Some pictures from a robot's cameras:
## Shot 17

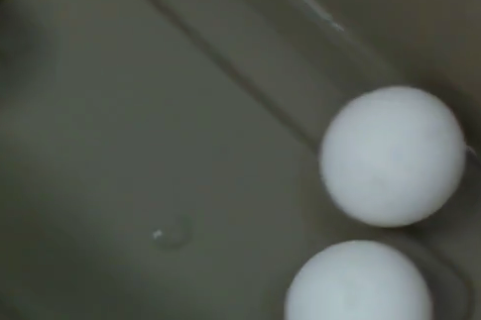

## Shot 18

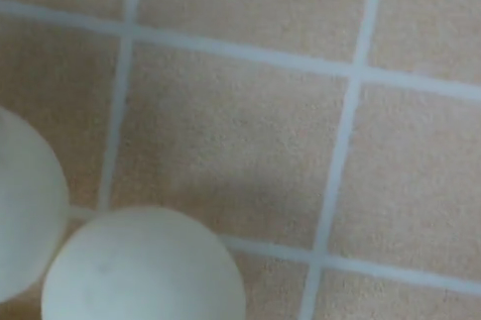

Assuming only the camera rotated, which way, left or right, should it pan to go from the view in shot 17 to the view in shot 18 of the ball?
right
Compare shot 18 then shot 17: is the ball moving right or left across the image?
right
